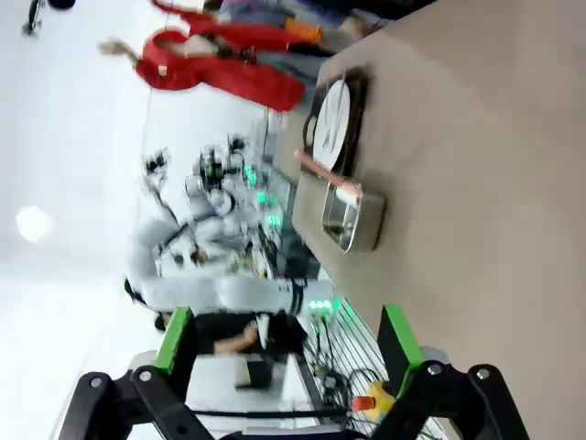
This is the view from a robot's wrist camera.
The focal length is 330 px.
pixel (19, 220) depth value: 376 cm
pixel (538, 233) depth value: 26 cm
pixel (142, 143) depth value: 422 cm
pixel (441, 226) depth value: 42 cm
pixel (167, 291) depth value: 101 cm
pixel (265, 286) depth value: 107 cm
